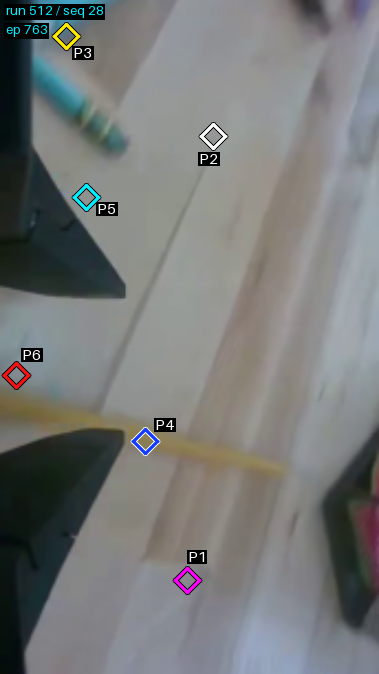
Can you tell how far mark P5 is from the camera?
131mm
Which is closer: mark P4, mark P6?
Mark P6
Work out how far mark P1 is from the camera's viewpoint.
170mm
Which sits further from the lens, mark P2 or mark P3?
Mark P2
